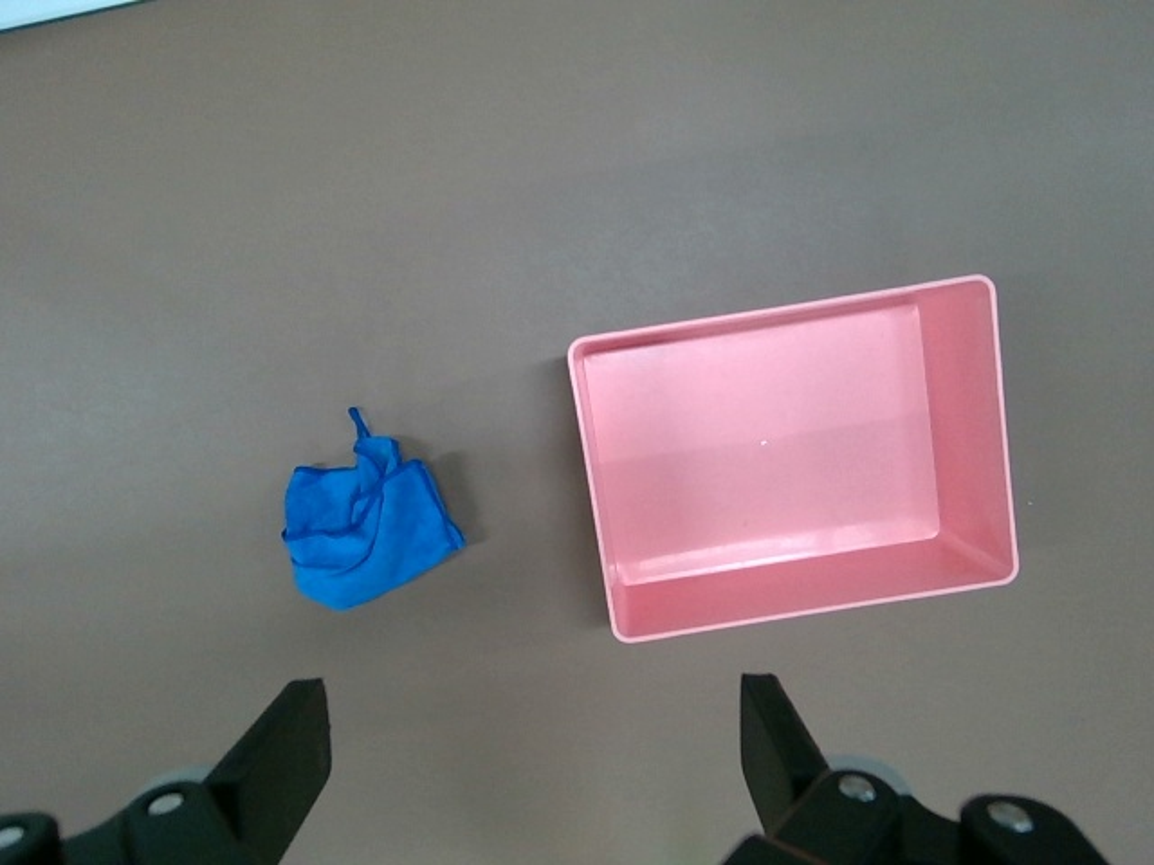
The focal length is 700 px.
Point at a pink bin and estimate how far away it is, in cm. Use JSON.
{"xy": [796, 460], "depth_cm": 62.3}
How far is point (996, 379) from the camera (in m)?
0.533
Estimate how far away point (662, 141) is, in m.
0.591
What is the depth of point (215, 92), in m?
0.589
